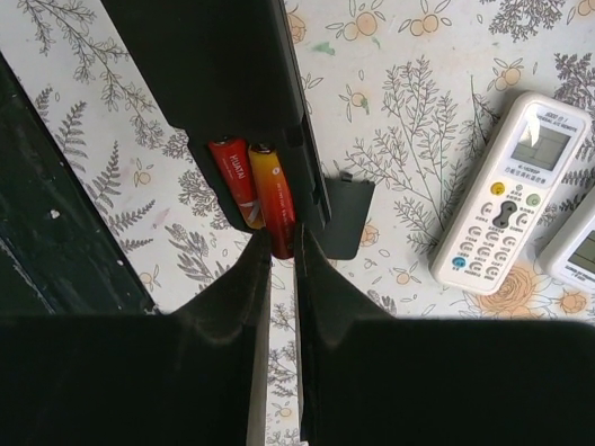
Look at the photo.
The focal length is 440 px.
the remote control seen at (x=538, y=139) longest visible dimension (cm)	12.8
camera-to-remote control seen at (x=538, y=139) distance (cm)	25.5
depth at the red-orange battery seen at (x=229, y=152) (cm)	12.5
